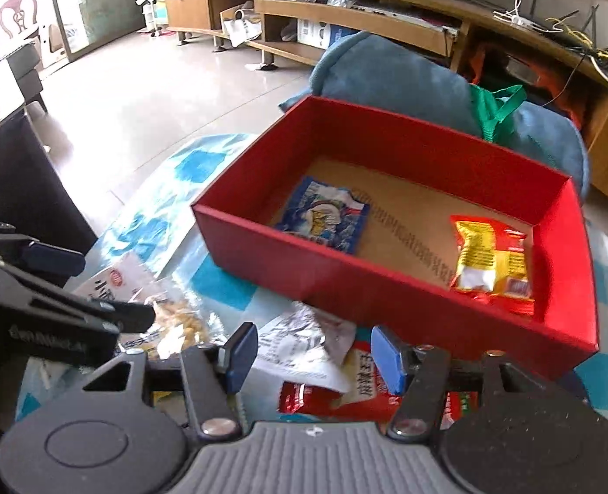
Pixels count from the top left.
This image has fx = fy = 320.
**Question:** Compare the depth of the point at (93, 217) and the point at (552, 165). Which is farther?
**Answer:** the point at (93, 217)

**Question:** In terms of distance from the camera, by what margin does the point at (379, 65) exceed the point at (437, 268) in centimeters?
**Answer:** ~5.4 cm

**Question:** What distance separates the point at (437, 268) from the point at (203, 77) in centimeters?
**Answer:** ~124.9 cm

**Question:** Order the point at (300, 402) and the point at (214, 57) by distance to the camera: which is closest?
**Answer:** the point at (300, 402)

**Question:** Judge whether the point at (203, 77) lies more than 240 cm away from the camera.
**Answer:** no

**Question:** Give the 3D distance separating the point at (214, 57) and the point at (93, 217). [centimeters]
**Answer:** ~100.2 cm

